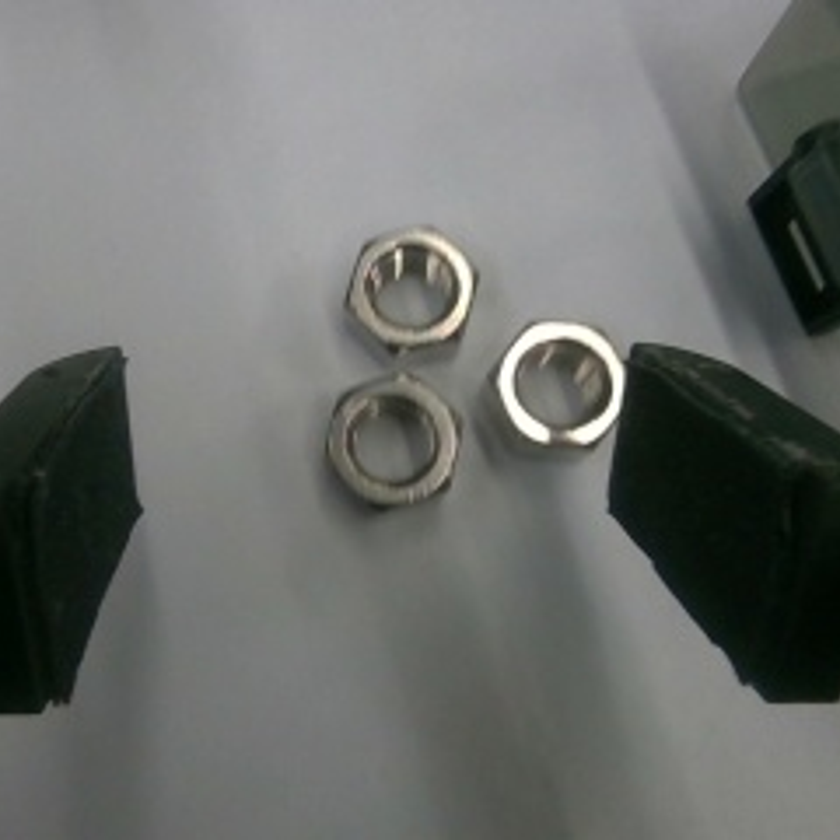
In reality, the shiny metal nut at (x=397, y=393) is 0.022 m wide.
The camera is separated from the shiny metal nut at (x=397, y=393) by 0.128 m.
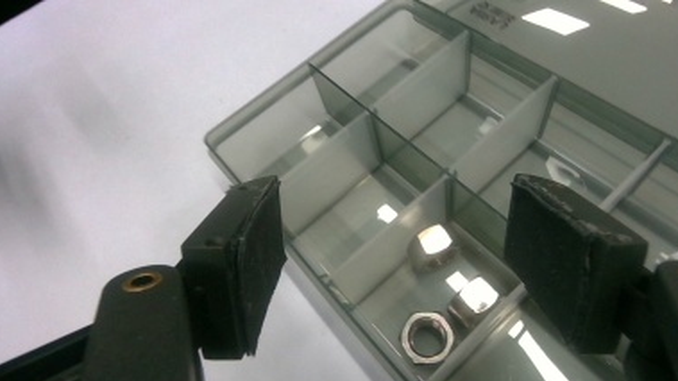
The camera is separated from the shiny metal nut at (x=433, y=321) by 0.161 m.
